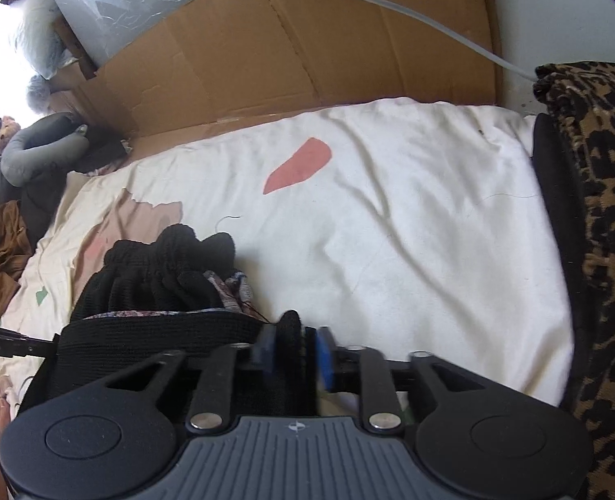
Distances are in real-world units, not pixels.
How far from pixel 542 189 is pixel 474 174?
0.056 m

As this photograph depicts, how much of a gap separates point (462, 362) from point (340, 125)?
0.811ft

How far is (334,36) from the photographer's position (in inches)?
11.04

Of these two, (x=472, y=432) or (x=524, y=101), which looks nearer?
(x=472, y=432)

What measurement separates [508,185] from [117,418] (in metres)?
0.241

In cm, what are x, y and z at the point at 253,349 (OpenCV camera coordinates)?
(-1.8, 3.3, 9.5)

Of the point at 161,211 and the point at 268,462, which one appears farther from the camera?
the point at 161,211

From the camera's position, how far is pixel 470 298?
0.502 feet

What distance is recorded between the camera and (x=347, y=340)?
167mm

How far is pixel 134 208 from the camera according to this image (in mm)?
364

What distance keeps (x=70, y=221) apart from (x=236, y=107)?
0.378 metres

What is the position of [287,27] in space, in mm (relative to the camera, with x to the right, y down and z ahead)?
(-21, -267, 292)

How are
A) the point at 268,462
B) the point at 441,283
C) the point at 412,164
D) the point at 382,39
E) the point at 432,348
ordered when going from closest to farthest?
the point at 268,462
the point at 432,348
the point at 441,283
the point at 412,164
the point at 382,39

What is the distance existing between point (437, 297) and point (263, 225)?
151mm

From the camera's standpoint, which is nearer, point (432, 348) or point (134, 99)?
point (432, 348)

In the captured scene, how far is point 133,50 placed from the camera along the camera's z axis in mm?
410

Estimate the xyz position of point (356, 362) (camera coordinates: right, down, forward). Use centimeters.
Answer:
(1.6, 3.6, 9.2)

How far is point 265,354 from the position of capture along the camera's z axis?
0.095 meters

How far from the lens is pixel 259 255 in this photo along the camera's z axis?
9.16 inches

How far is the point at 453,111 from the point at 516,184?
10.3 centimetres

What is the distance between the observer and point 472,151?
21.0 cm

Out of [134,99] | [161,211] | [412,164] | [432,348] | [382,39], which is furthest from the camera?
[134,99]

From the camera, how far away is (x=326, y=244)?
8.54 inches
